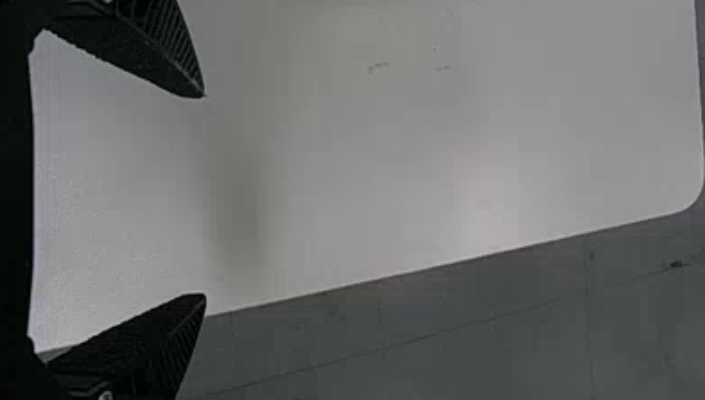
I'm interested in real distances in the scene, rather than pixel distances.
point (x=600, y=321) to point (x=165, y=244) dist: 163.6 cm
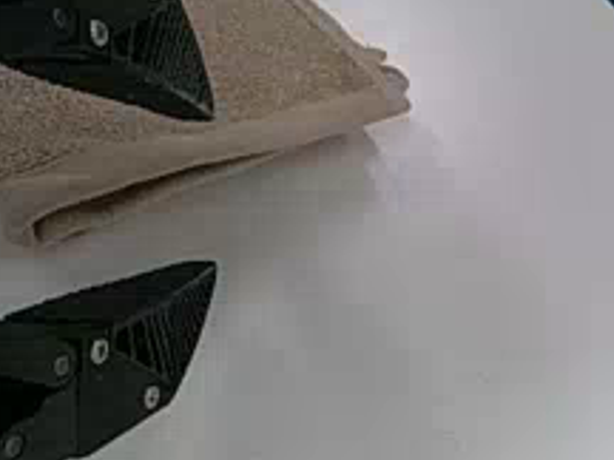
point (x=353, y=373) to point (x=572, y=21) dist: 27.5 cm
